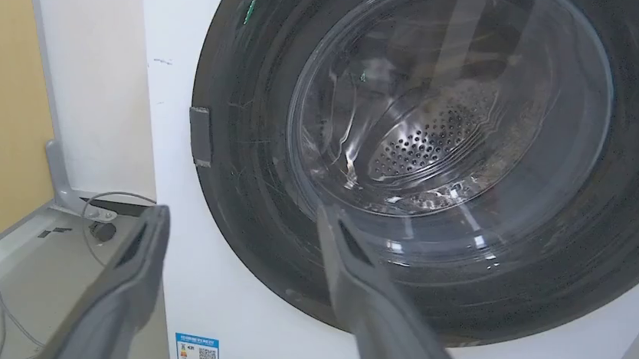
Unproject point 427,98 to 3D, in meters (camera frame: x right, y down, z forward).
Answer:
(0.115, -0.089, 0.441)

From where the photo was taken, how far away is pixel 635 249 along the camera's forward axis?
411 millimetres

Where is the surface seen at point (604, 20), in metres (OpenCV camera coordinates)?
(0.235, -0.133, 0.350)

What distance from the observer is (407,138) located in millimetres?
463

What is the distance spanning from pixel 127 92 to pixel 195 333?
694 millimetres

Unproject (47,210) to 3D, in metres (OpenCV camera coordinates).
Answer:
(-0.791, 0.091, 0.973)

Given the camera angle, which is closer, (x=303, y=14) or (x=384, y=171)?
(x=303, y=14)

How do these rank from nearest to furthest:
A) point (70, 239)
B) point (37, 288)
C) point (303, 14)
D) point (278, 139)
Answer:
point (303, 14), point (278, 139), point (37, 288), point (70, 239)

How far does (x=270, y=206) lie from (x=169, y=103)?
0.159 metres

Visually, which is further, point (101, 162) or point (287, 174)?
point (101, 162)

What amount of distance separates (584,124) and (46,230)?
1.197 meters

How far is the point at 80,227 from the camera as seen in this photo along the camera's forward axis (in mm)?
997

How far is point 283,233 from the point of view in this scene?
17.01 inches

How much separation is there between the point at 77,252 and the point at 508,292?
3.160ft

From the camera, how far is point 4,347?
60.7cm

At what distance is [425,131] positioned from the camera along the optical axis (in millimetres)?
460

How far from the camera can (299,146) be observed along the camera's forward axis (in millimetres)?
439

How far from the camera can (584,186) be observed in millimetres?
419

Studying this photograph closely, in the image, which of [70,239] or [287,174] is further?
[70,239]

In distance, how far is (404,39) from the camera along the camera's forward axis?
1.311 ft

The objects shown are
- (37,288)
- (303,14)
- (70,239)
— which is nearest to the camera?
(303,14)

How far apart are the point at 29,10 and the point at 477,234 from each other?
106.1cm

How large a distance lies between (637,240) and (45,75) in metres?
1.189
